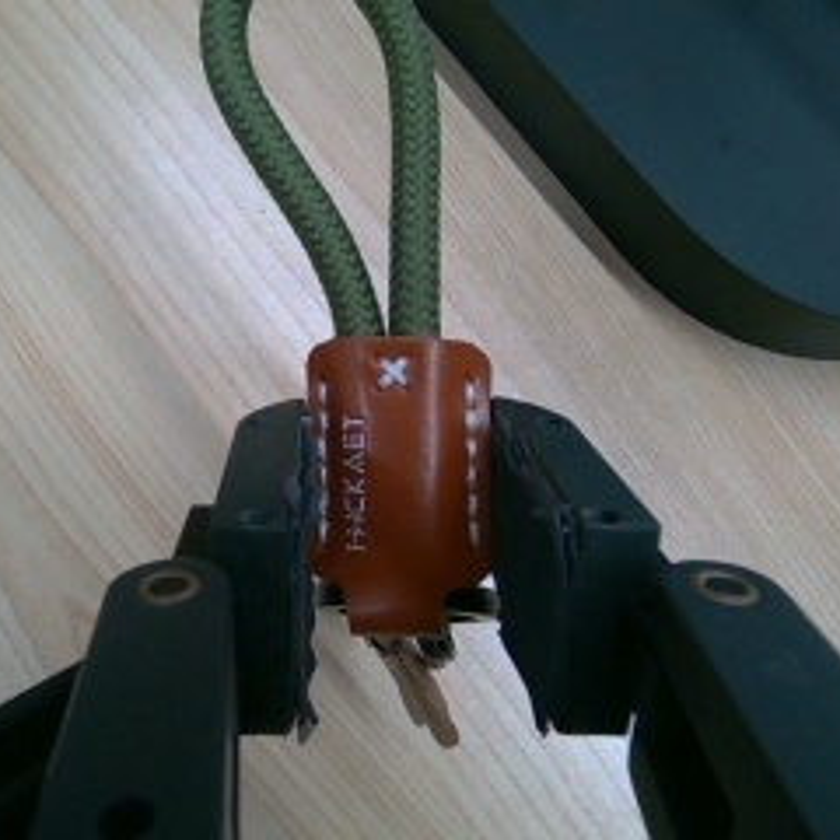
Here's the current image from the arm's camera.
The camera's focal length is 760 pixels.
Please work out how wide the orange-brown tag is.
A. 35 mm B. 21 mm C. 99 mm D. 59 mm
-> B
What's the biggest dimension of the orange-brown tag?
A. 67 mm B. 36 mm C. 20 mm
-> B
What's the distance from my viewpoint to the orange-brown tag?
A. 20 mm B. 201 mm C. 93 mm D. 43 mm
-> C
